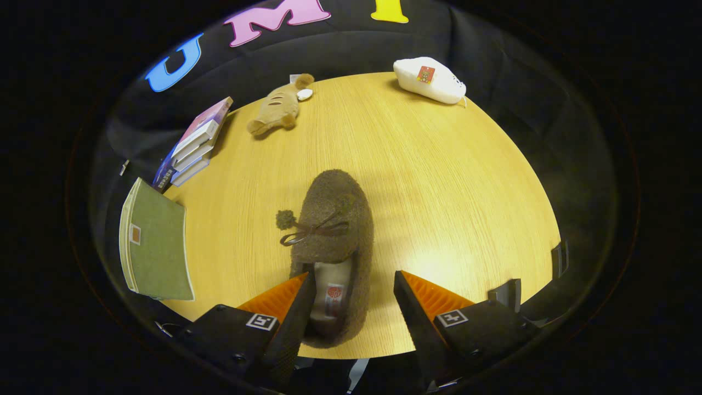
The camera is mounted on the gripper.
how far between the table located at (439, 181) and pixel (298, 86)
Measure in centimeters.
44.7 centimeters.

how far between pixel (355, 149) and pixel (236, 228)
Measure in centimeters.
26.5 centimeters.

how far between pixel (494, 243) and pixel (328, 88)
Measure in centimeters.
60.6 centimeters.

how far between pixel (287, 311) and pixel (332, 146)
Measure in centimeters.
30.2 centimeters.

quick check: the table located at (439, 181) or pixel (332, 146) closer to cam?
The table located at (439, 181).

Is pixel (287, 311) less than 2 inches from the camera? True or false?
False.

